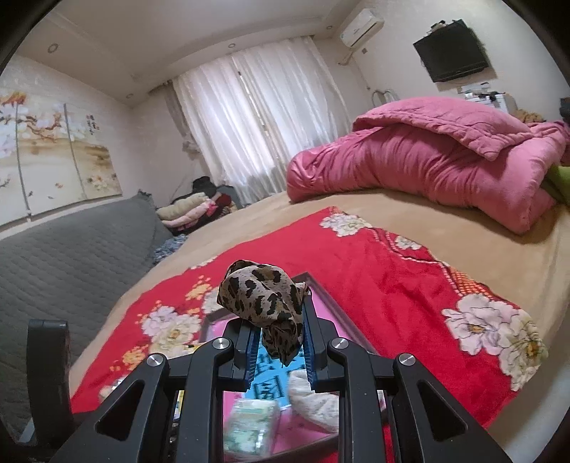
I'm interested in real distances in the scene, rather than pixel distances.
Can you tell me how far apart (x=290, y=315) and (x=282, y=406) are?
18.9 cm

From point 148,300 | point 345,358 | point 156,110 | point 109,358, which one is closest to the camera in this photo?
point 345,358

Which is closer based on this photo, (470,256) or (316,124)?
(470,256)

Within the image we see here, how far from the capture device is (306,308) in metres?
0.102

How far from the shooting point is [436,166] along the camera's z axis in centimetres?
42.6

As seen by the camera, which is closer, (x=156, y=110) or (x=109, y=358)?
(x=109, y=358)

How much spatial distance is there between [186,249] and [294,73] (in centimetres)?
283.7

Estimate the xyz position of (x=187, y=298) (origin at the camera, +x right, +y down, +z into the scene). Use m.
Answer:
(-0.280, 0.162, 0.603)

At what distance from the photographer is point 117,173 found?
5.388 feet

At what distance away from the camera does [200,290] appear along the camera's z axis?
2.016 ft

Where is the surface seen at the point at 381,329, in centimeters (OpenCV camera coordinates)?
(12.7, 10.9, 24.4)

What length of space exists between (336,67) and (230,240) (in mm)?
3242

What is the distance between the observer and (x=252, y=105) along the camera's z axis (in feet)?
8.276

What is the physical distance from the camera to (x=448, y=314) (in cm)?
21.5

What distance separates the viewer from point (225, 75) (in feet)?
7.584

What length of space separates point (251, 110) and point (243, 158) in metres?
0.684

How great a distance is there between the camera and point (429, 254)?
1.073 feet

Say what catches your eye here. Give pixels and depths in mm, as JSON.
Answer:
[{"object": "leopard-print scrunchie", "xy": [264, 299], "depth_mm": 92}, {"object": "white scrunchie", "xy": [314, 399], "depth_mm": 173}, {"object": "blurred green-white pack", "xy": [249, 424], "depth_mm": 165}]
